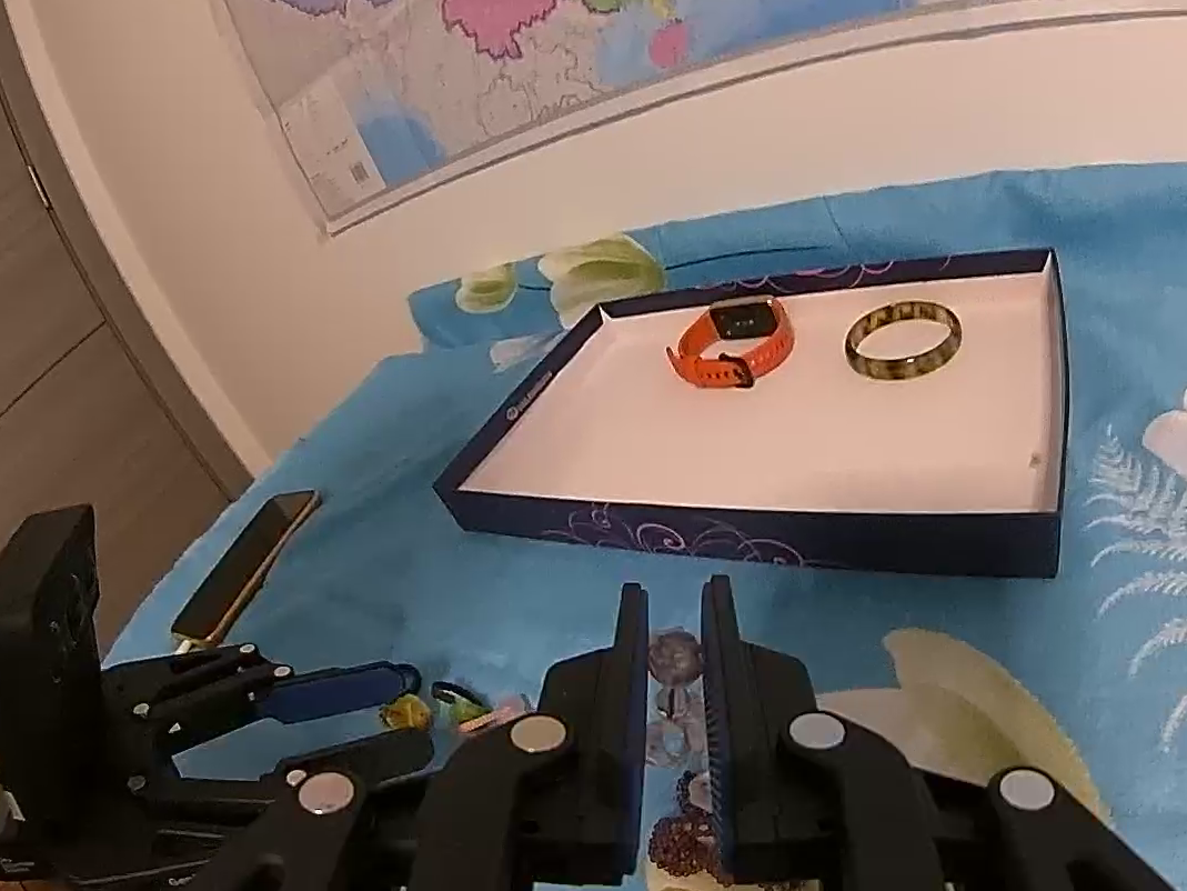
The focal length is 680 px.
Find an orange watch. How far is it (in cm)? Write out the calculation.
Pixel: (754, 316)
Edges: (686, 381), (783, 308)
Span in the image = √((783 - 686)² + (381 - 308)²) = 121 px
Real span ≈ 7.0 cm
Distance from the camera = focal length · real span / span in the image = 680 · 7.0 / 121 = 39.3 cm
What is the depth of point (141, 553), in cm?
105.8
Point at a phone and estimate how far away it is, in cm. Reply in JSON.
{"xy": [230, 587], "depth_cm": 40.2}
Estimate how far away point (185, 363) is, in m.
1.160
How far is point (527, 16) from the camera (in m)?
0.438
